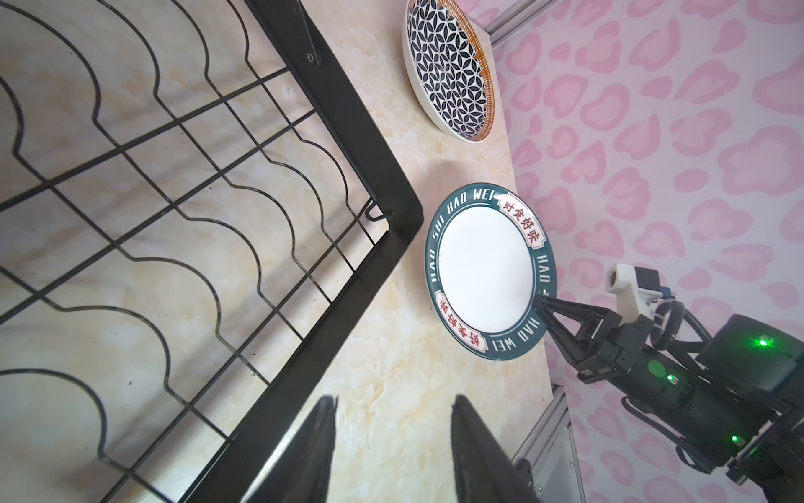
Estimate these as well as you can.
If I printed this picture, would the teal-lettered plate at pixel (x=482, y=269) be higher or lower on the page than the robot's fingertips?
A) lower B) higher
B
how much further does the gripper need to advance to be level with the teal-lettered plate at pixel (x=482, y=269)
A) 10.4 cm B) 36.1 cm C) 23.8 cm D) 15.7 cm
C
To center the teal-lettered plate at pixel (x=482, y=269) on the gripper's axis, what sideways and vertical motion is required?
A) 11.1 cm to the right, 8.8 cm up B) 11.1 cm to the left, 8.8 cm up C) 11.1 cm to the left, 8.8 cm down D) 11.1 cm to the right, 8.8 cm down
D
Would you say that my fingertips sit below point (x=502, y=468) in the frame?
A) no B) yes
A
